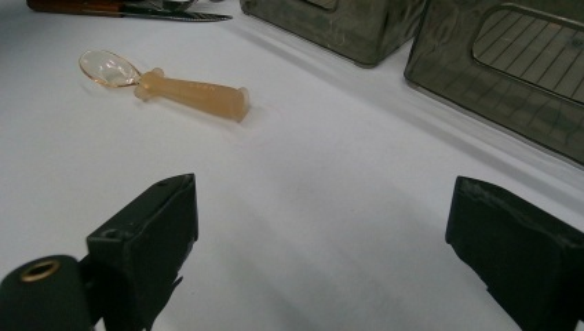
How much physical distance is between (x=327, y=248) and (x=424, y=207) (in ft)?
0.17

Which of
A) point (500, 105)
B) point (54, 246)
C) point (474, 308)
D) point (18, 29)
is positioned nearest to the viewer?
point (474, 308)

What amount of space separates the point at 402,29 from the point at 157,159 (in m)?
0.19

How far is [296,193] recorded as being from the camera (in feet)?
0.51

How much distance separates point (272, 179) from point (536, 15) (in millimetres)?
145

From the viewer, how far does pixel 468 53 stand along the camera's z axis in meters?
0.16

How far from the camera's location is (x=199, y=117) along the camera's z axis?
0.19 metres

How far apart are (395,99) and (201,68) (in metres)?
0.14

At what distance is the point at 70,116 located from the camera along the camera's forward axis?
200mm

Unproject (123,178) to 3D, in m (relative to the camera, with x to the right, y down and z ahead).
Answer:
(-0.093, 0.007, 0.165)

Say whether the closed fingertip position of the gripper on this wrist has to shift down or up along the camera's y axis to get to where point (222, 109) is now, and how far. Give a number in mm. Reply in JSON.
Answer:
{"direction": "up", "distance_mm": 41}

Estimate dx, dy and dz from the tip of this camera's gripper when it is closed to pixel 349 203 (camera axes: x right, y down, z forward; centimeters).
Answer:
(2.0, 1.2, 3.7)

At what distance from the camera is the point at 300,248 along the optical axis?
136mm

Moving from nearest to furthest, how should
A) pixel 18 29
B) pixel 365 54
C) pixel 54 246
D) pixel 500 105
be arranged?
pixel 54 246, pixel 500 105, pixel 365 54, pixel 18 29

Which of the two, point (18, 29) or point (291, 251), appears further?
point (18, 29)

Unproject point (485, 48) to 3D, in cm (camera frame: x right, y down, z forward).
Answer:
(14.5, -8.7, 22.3)

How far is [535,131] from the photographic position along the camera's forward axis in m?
0.16

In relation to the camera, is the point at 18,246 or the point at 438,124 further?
the point at 438,124

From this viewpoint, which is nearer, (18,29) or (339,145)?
(339,145)

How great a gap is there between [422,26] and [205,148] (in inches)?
5.72

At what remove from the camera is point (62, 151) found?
0.591 feet

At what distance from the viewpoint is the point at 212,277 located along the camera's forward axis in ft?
0.42

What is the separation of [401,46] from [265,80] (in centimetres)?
11.1

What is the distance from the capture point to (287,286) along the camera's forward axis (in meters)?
0.12

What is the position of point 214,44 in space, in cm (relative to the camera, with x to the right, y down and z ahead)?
(-6.4, -10.0, 24.8)

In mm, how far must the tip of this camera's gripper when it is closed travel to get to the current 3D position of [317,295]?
48

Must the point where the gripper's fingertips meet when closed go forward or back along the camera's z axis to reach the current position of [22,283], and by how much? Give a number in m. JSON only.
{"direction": "back", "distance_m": 0.061}
